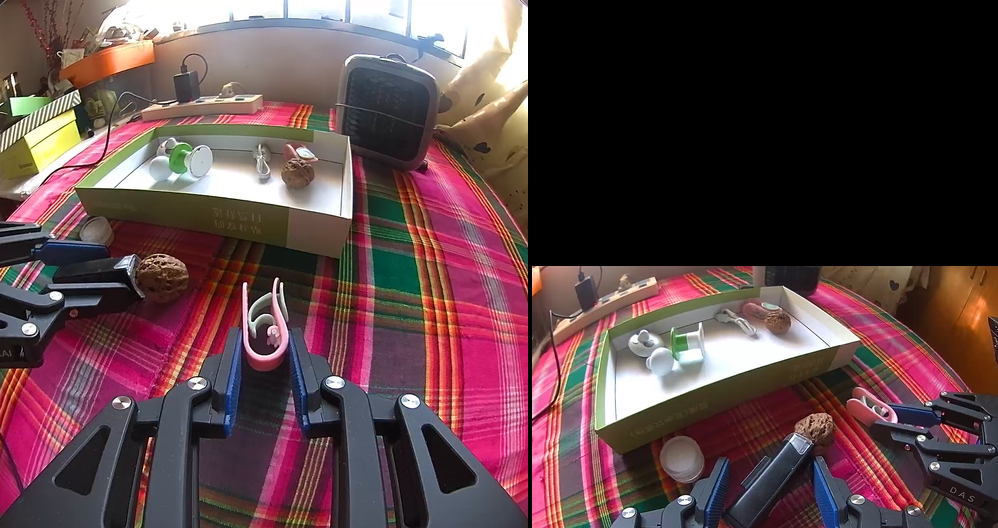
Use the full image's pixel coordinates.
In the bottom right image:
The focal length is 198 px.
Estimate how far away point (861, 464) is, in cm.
13.7
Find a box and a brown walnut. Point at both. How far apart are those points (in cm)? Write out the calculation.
Box: pixel (718, 398), depth ~ 13.2 cm
Brown walnut: pixel (816, 427), depth ~ 12.6 cm
Gap across the image ~ 6.8 cm
Depth gap = 13.2 - 12.6 = 0.6 cm
Distance = sqrt(gap across the image**2 + depth gap**2) = sqrt(6.8**2 + 0.6**2) = 6.8 cm
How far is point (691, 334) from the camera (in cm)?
16.1
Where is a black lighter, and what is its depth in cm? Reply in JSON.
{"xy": [770, 491], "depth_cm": 9.8}
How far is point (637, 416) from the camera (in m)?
0.101
